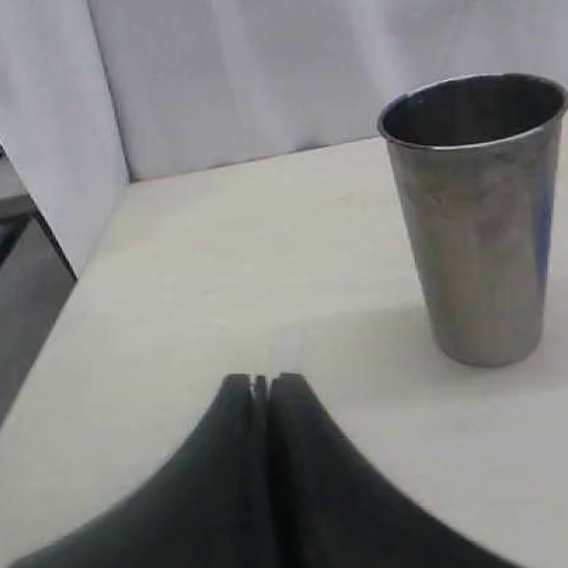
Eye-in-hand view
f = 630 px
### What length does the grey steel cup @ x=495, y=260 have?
15.3 cm

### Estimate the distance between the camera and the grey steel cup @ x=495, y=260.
31.6 cm

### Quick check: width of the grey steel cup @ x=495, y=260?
7.4 cm

